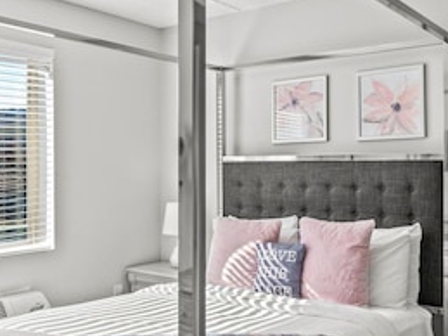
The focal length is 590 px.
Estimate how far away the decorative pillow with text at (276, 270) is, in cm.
318.2
